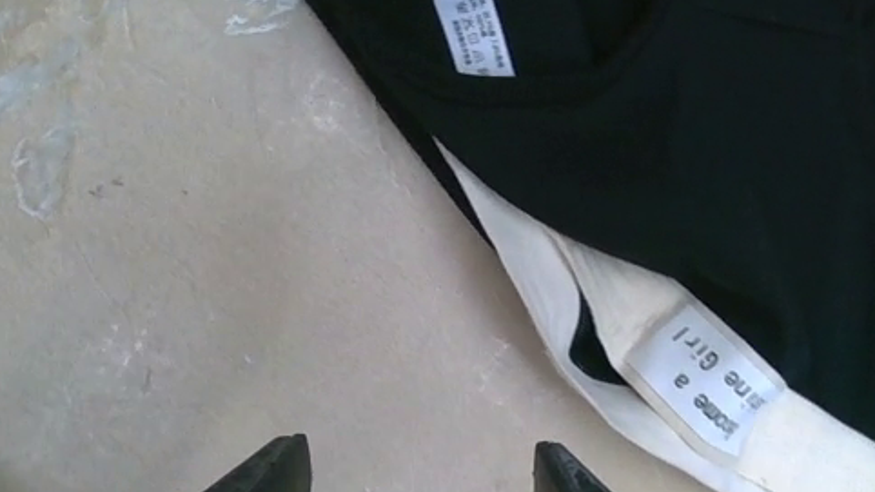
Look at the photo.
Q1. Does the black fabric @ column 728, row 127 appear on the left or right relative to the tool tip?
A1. right

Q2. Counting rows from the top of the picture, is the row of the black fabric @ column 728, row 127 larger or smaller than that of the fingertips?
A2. smaller

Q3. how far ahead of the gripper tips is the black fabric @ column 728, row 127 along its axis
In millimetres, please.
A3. 133 millimetres

